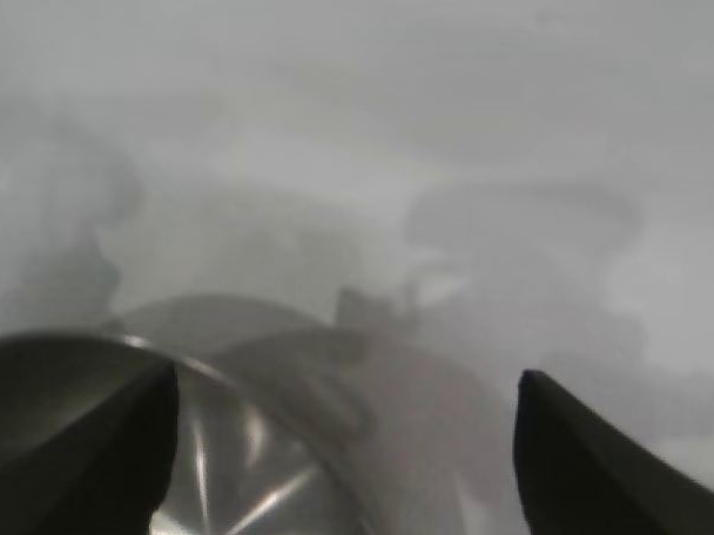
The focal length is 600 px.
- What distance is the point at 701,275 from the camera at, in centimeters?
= 21.3
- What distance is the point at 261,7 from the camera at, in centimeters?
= 26.6
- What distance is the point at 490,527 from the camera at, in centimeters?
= 22.9
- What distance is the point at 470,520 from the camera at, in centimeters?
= 23.1
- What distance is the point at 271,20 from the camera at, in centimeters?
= 26.7
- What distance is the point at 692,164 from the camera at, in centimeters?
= 21.6
